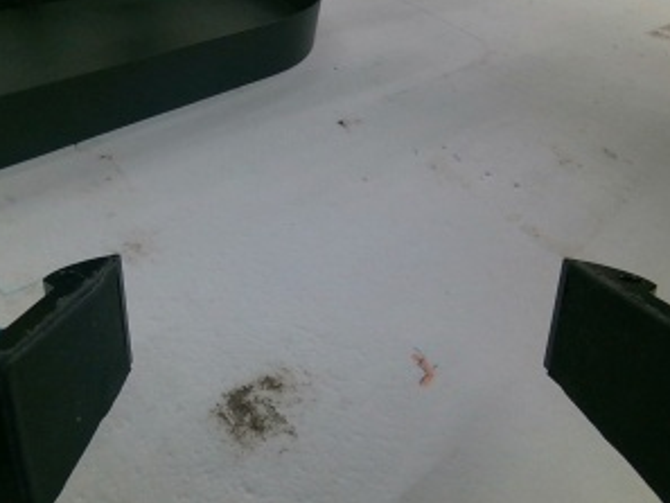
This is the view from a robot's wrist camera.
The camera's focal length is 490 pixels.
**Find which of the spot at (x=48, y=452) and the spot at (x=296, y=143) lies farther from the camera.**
Farther: the spot at (x=296, y=143)

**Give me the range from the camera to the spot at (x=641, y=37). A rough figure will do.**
Its depth is about 17 in.

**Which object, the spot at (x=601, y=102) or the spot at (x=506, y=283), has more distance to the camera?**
The spot at (x=601, y=102) lies farther out.

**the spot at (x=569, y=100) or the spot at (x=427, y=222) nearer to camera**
The spot at (x=427, y=222) is in front.

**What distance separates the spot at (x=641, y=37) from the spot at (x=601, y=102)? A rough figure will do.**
6 in or so.

